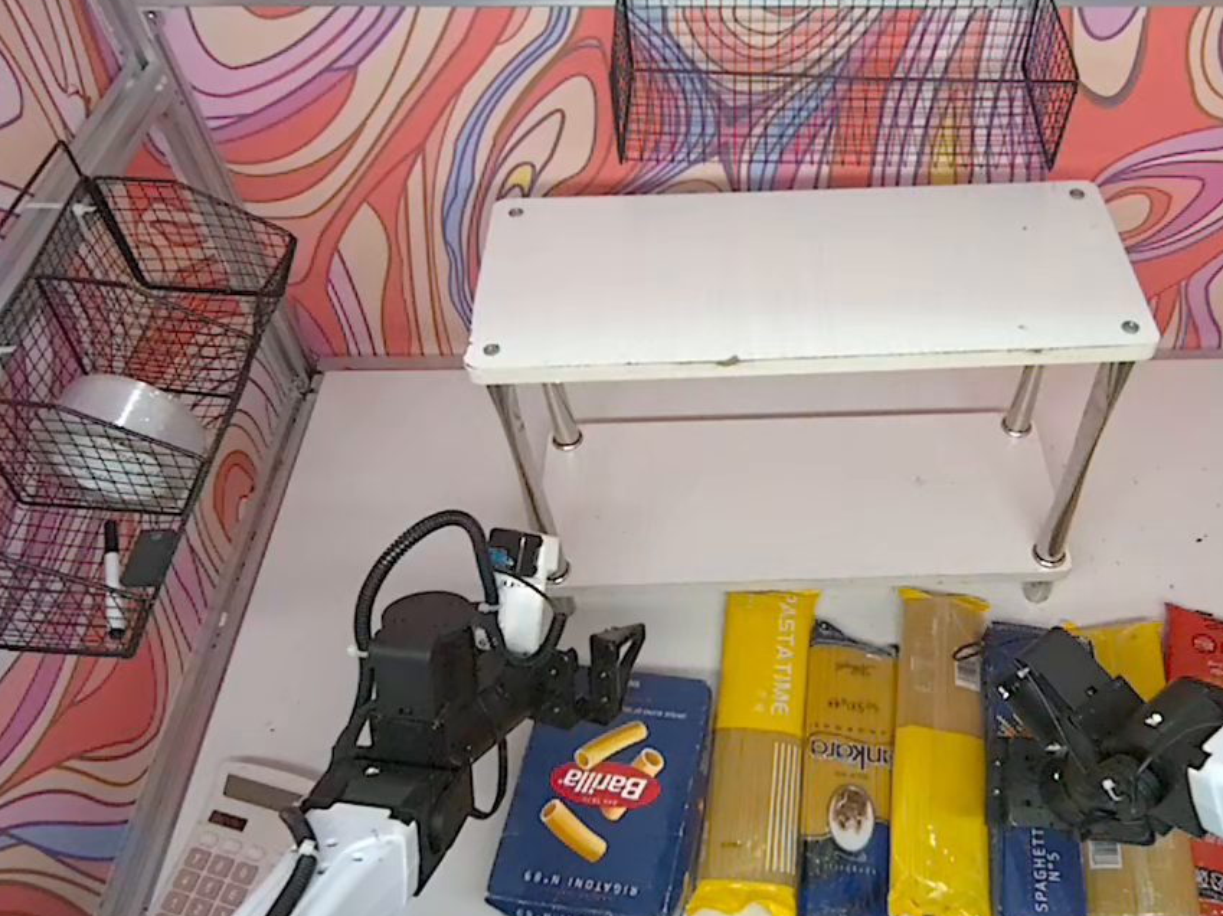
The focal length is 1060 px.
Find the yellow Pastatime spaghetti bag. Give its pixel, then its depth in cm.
(756, 772), 89.2 cm
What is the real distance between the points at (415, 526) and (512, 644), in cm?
15.4
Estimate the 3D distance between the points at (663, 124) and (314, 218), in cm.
38.9
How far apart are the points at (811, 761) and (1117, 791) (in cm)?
32.4
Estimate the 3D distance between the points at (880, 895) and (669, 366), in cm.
44.4
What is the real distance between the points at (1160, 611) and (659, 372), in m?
0.570
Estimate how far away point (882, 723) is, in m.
0.927
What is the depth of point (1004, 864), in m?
0.840
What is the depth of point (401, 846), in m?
0.584
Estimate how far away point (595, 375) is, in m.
0.748
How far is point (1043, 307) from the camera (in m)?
0.784
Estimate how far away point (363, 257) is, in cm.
116.1
